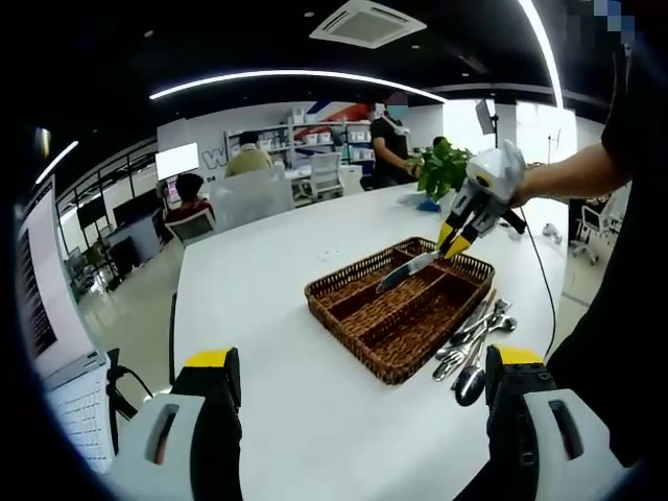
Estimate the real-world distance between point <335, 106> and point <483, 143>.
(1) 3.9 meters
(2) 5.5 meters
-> (1) 3.9 meters
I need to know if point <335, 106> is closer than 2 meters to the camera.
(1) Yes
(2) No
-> (2) No
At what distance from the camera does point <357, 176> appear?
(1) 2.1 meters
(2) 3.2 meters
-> (2) 3.2 meters
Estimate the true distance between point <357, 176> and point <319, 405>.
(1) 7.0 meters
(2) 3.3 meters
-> (2) 3.3 meters
